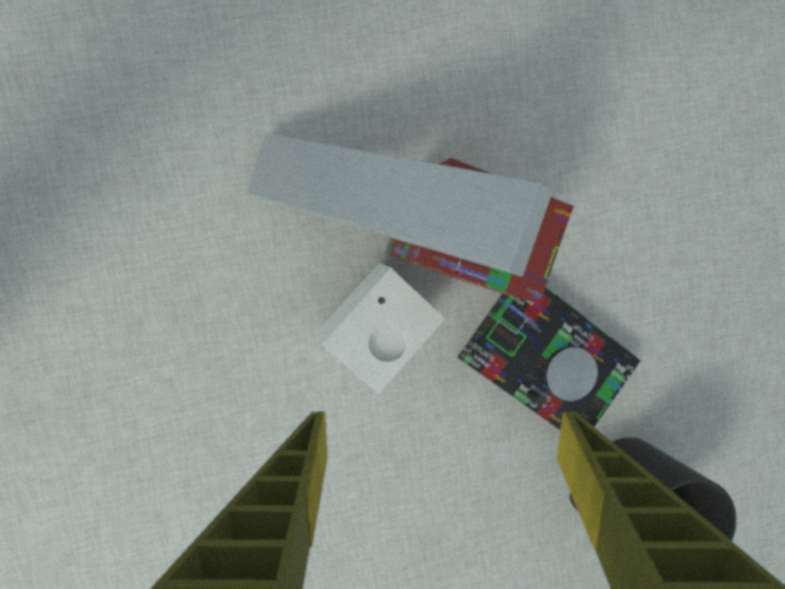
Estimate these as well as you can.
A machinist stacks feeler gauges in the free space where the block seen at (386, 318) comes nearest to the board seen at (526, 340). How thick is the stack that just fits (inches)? 1.8 inches
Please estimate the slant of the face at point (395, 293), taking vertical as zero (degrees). 90°
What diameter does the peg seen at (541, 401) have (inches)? 0.3 inches
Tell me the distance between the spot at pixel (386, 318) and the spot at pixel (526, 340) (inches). 5.3 inches
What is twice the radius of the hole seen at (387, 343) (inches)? 1.1 inches
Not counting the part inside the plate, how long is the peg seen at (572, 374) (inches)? 0.3 inches
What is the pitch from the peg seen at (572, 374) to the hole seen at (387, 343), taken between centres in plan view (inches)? 6.6 inches
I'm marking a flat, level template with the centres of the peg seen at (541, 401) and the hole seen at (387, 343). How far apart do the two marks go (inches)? 5.6 inches
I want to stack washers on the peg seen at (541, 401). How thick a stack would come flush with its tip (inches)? 0.8 inches
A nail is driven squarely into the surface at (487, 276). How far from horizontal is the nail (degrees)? 89°
